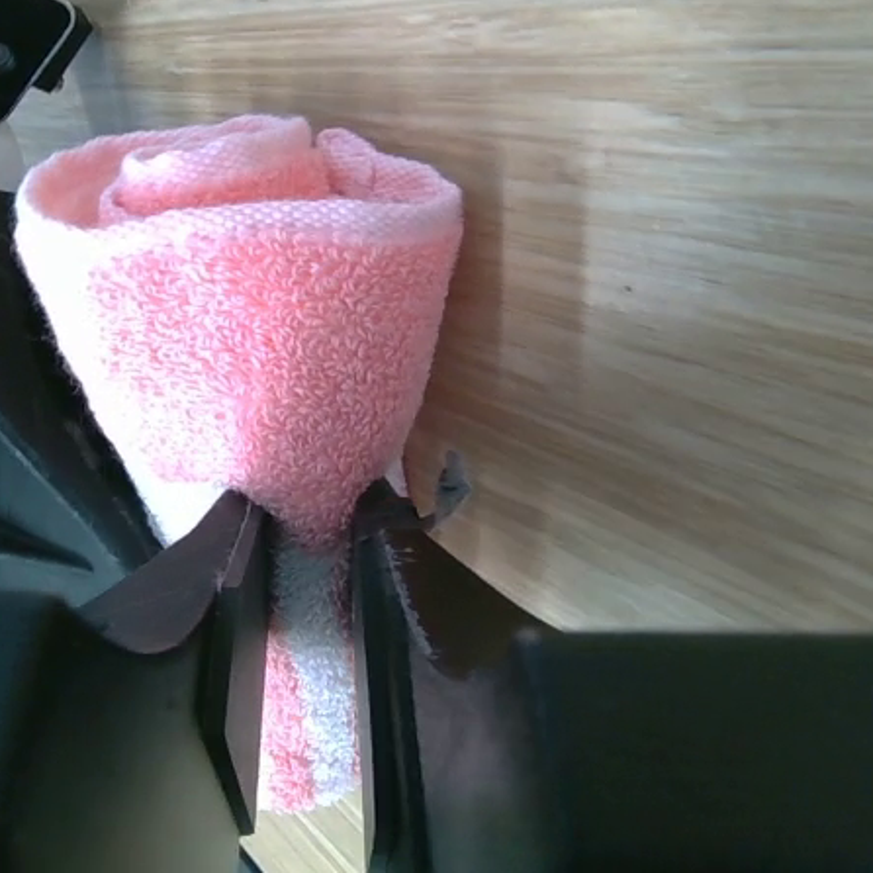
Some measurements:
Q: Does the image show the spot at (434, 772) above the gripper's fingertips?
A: no
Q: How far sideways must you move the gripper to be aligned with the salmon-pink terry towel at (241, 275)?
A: left: 0.009 m
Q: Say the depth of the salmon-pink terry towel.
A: ~0.111 m
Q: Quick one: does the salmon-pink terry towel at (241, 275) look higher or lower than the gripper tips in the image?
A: higher
